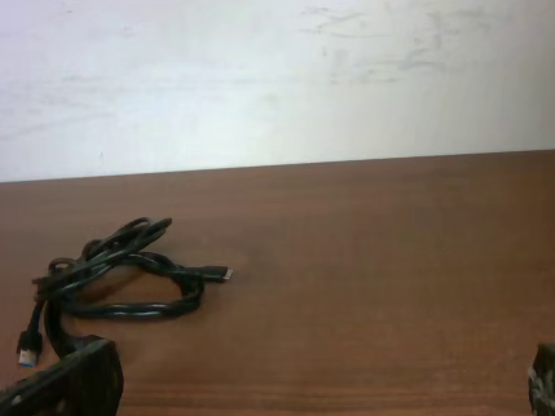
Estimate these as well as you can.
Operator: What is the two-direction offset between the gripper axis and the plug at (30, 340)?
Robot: Left by 0.240 meters, then down by 0.162 meters.
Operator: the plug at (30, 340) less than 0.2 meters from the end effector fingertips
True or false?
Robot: False.
